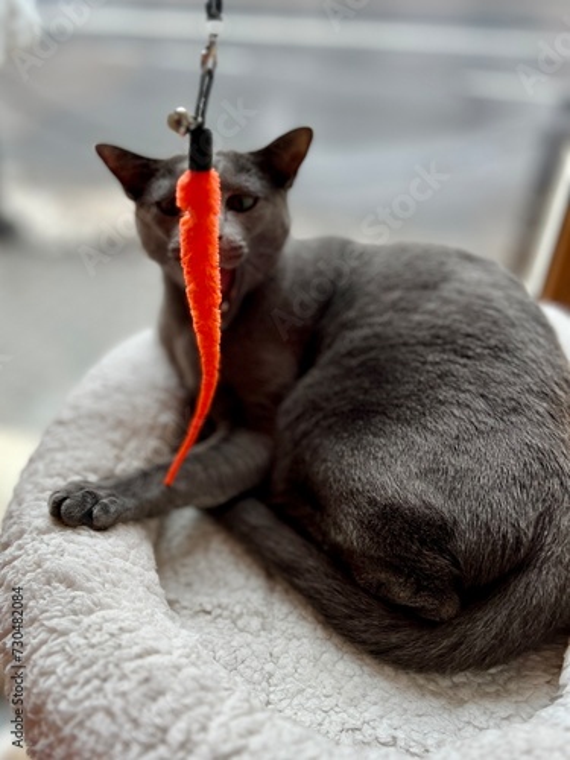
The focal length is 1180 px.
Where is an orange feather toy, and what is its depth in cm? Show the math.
Position in the image: (201, 288)
Edge pixels: (171, 482), (201, 172)
Size in pixels = √((201 − 171)² + (482 − 172)²) = 311 px
Real size ≈ 14.0 cm
Distance from the camera = focal length × real size / size in pixels = 1180 × 14.0 / 311 = 53.1 cm
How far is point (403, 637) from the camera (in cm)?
55.6
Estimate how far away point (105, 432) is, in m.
0.639
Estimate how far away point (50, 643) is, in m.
0.517
